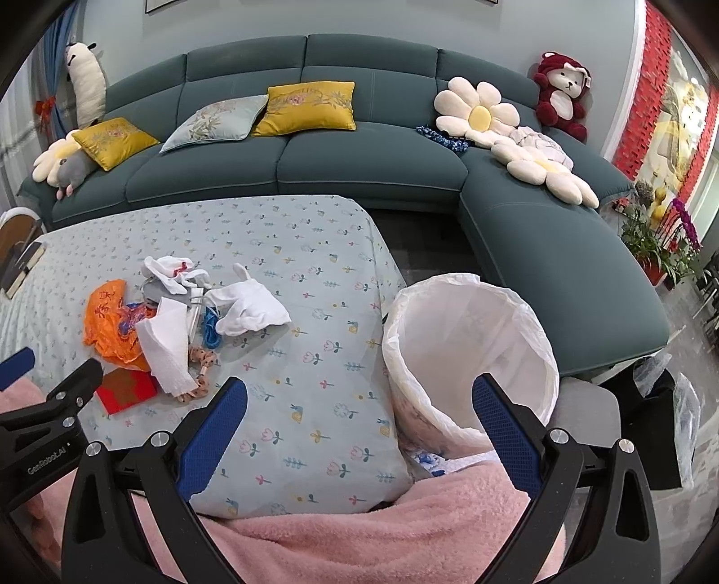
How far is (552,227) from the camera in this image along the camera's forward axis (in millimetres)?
657

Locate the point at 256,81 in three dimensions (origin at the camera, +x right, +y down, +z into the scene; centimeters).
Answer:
(-54.5, -114.8, 103.0)

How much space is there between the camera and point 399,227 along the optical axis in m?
1.257

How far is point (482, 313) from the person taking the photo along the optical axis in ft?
1.416

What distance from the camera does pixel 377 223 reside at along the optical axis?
125.8 centimetres

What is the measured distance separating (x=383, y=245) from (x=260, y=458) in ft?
1.627

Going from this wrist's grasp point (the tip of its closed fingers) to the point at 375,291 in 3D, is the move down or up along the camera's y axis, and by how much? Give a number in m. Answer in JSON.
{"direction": "up", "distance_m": 0.052}

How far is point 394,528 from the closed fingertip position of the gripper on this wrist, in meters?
0.151

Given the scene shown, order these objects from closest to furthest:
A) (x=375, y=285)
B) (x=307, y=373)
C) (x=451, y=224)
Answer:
(x=307, y=373), (x=375, y=285), (x=451, y=224)

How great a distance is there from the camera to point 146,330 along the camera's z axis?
21.7cm

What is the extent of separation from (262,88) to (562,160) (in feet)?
5.226

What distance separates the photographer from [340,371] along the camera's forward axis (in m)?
0.323

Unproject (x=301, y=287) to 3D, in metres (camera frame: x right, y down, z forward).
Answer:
(-0.087, -0.022, 0.402)

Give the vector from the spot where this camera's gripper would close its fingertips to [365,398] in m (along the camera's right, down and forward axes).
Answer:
(0.003, 0.072, 0.174)

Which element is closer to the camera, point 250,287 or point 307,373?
point 307,373

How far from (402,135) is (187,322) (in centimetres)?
106.1

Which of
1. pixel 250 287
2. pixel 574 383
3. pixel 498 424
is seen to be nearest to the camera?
pixel 498 424

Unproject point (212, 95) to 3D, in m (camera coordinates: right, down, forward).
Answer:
(-0.792, -1.101, 1.013)

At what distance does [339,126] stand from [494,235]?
28.56 inches

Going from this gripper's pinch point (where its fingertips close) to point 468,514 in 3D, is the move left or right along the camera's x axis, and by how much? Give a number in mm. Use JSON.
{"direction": "right", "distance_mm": 83}

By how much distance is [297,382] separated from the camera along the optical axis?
309 millimetres

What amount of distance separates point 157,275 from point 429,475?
1.554 ft

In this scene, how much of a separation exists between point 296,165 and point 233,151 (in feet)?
0.900

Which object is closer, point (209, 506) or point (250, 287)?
point (209, 506)

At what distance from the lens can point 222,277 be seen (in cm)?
40.2

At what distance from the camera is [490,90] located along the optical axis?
1.073 metres

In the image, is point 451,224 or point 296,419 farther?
point 451,224
